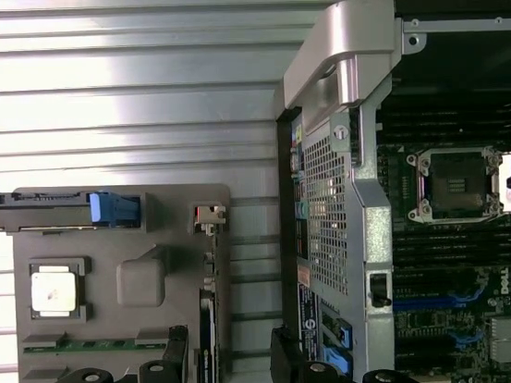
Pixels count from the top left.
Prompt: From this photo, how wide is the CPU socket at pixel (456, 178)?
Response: Roughly 8.2 centimeters.

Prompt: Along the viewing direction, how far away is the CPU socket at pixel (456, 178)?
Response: Somewhere near 36.1 centimeters.

